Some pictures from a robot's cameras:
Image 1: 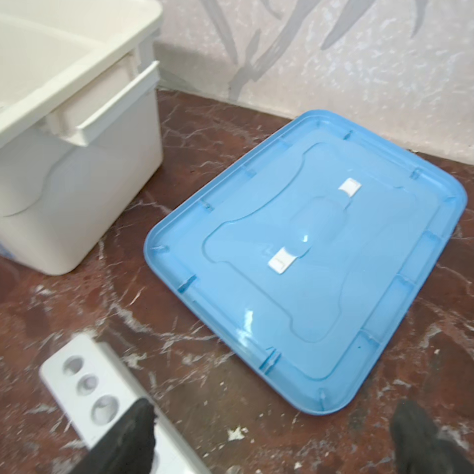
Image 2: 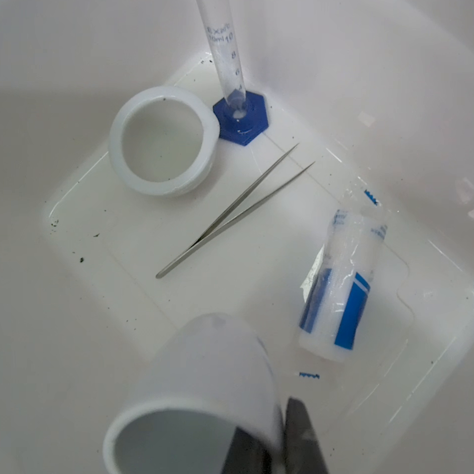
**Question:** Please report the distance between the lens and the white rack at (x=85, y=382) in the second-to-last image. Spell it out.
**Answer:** Nine inches.

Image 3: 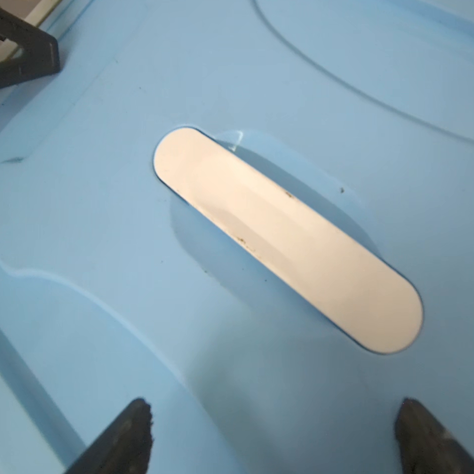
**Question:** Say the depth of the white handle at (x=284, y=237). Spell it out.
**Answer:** Four inches.

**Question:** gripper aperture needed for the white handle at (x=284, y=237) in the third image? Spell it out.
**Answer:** One inch.

